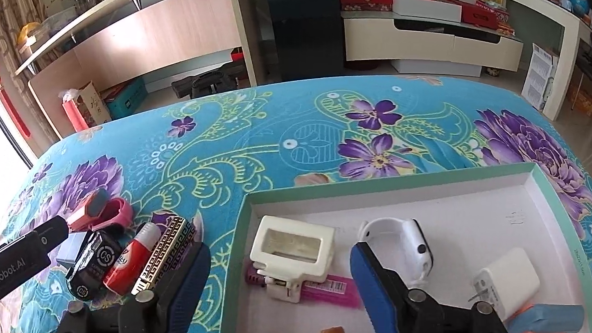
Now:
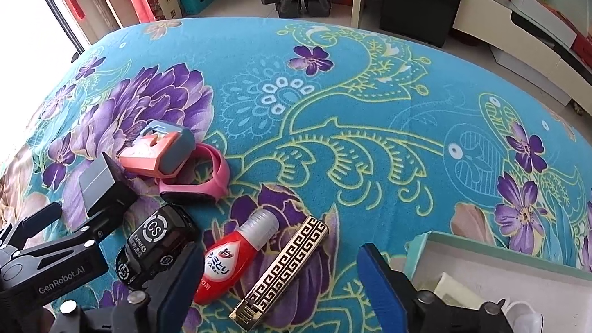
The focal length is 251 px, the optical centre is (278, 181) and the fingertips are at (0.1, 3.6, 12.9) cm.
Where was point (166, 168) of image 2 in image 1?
[92, 213]
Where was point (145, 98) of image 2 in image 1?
[82, 184]
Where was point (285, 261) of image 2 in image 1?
[161, 246]
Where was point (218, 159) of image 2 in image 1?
[122, 202]
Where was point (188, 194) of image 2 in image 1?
[109, 228]
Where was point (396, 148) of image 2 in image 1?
[238, 160]
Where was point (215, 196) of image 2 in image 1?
[123, 225]
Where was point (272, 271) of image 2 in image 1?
[154, 254]
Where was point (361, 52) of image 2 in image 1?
[216, 108]
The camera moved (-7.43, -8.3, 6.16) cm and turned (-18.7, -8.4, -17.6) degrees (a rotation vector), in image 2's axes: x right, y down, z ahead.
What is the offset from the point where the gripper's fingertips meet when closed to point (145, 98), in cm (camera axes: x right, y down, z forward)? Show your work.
Match in image 1: (82, 184)
Lens distortion: too large to triangulate
Depth by eye ≈ 23.7 cm
Right of the camera ≈ -14.6 cm
Down from the camera ≈ -9.1 cm
Offset = (right, down, depth) - fingertips = (-14.6, -9.1, 23.7) - (0.1, 3.6, 12.9) = (-14.7, -12.7, 10.8) cm
Between the fingers? no
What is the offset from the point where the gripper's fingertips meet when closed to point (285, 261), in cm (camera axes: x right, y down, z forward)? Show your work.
Match in image 1: (161, 246)
Lens distortion: large, but it has little effect on this depth
With the camera's turn undone = (161, 246) rotated by (18.7, 8.4, 17.6) degrees = (203, 132)
Parallax in y = 132 - 261 = -129 px
Pixels from centre = 132 - 181 = -49 px
Depth = (focal length * move down - pixels from centre * move ahead) / parallax = (251 * (-8.3) - (-49) * 6.16) / (-129) = (-2083.3 - (-301.84)) / (-129) = -1781.46 / (-129) = 13.8 cm
Right of the camera ≈ 0.4 cm
Down from the camera ≈ 4.6 cm
Offset = (right, down, depth) - fingertips = (0.4, 4.6, 13.8) - (0.1, 3.6, 12.9) = (0.3, 1.0, 0.9) cm
Between the fingers? maybe
